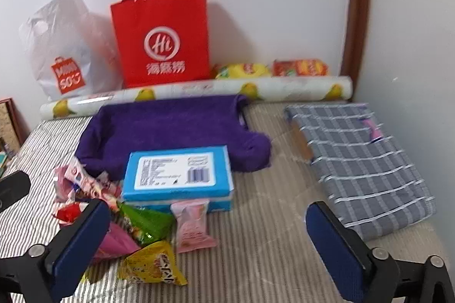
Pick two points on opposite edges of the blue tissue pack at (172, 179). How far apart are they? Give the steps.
Physical span: about 15.8 cm
Opposite edges: (123, 181), (231, 177)
Apparent span = sqrt((231 - 123)^2 + (181 - 177)^2) = 108 px
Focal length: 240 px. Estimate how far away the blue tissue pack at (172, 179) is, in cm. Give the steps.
Depth = focal length * physical span / apparent span = 240 * 15.8 / 108 = 35.1 cm
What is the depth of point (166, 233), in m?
0.31
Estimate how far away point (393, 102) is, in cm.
51.0
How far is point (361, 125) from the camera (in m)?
0.45
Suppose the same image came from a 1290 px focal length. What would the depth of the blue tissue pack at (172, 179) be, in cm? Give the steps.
Depth = focal length * physical span / apparent span = 1290 * 15.8 / 108 = 188.7 cm
